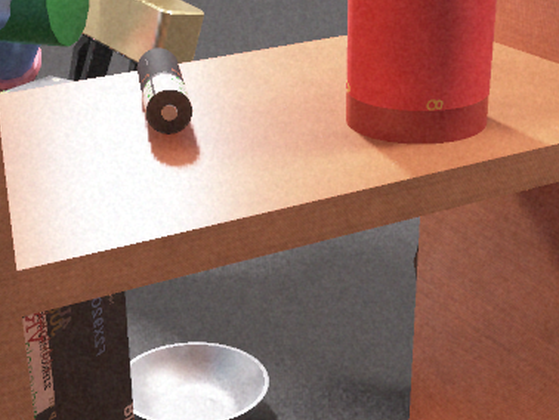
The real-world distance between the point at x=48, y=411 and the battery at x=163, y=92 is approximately 287 millimeters.
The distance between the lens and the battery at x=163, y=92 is 490 millimeters.
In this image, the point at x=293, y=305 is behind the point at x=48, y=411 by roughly 315 millimeters.
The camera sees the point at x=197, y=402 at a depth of 855 millimeters.
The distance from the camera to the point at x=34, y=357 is 671 millimeters.
